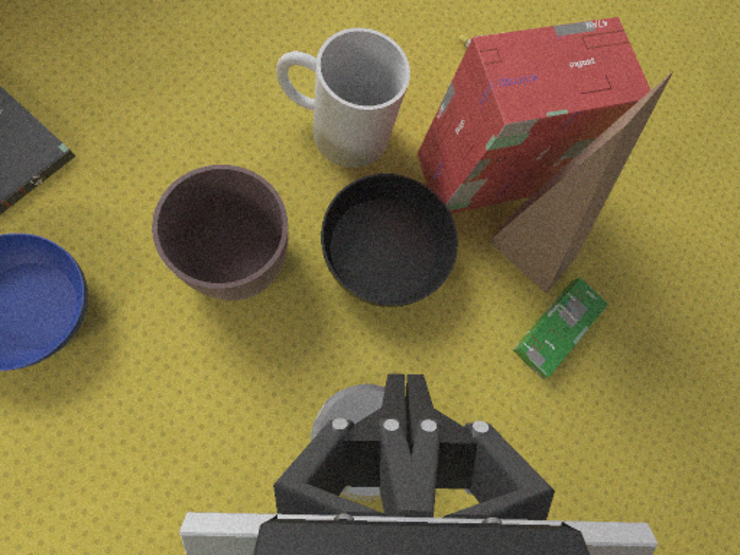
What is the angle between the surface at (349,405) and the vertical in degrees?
90°.
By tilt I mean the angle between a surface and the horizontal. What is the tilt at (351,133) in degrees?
90°.
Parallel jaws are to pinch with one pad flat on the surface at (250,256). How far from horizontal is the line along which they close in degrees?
90°.
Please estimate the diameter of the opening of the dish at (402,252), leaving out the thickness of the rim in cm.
11.3 cm.
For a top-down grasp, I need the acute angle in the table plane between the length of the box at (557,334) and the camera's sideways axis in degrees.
46°.
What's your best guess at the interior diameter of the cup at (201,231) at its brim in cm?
8.9 cm.
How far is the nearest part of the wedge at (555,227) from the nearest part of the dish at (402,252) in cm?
4.4 cm.
